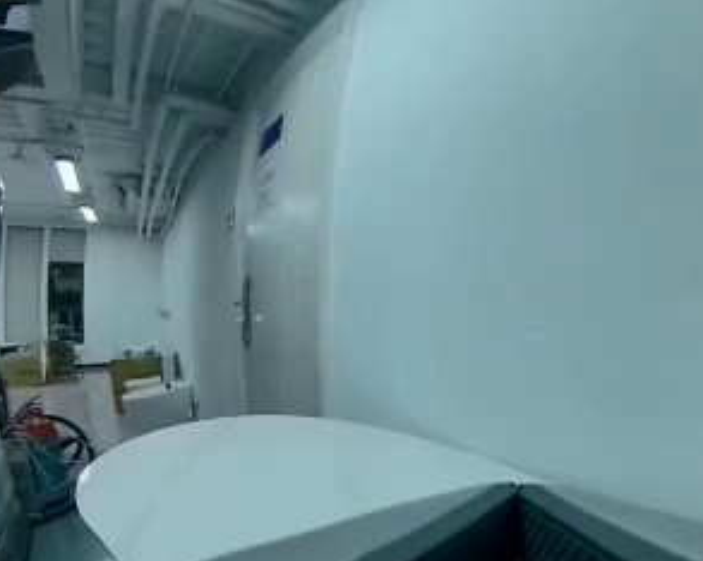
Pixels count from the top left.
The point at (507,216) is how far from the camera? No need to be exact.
56 centimeters
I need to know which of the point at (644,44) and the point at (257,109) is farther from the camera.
the point at (257,109)
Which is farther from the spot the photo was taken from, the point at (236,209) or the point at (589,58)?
the point at (236,209)
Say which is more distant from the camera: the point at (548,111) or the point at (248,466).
the point at (248,466)
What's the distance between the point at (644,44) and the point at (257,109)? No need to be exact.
181 centimeters
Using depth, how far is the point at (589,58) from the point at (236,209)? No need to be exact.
175 centimeters
